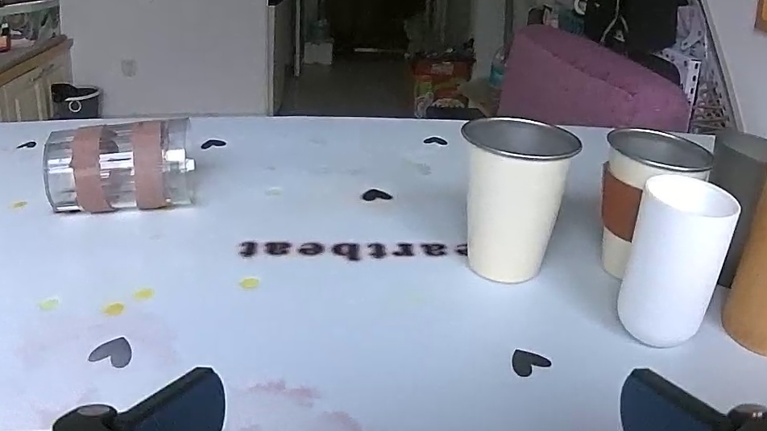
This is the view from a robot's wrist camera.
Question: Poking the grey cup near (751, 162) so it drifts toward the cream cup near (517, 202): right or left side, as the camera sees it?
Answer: Right.

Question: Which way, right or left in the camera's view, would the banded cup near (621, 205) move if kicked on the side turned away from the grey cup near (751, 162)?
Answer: Right.

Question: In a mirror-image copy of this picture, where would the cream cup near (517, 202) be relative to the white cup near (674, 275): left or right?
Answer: Right.

